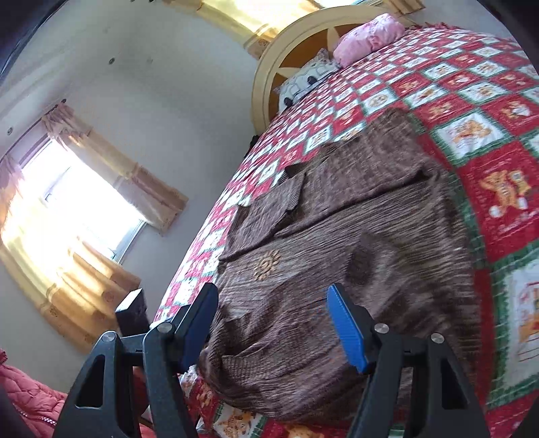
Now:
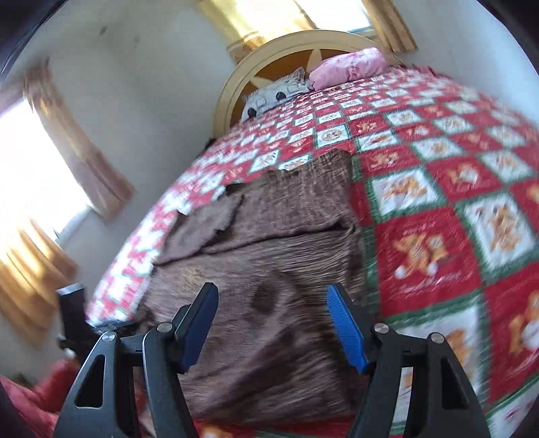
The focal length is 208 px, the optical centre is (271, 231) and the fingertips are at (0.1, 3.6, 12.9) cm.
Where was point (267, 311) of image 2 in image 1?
[364, 281]
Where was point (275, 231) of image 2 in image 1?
[352, 196]
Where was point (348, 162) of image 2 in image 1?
[407, 118]
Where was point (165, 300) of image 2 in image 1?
[237, 293]
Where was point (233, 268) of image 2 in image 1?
[313, 244]
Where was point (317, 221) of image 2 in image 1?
[397, 176]
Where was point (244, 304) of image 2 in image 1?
[334, 278]
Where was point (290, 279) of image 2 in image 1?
[385, 240]
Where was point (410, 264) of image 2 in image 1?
[501, 202]
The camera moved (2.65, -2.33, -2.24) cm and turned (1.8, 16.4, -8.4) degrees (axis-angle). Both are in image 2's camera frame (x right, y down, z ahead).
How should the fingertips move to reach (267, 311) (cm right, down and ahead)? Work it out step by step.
Match in image 1: (364, 281)
Lens distortion: too large to triangulate
Depth: about 18.4 cm
Right of the camera: about -0.4 cm
Down from the camera: about 7.4 cm
Offset = (right, down, depth) - fingertips = (-0.4, 7.4, 18.4) - (0.1, 3.6, 12.9) = (-0.5, 3.8, 5.5) cm
If I closed now, would that point be between the fingertips? no
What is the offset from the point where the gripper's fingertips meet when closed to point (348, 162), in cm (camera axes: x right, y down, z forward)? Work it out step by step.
Match in image 1: (407, 118)
Lens distortion: too large to triangulate
Depth: about 28.6 cm
Right of the camera: about 11.5 cm
Down from the camera: about -10.5 cm
Offset = (right, down, depth) - fingertips = (11.5, -10.5, 28.6) - (0.1, 3.6, 12.9) = (11.4, -14.1, 15.7) cm
If I closed now, would that point be between the fingertips? no
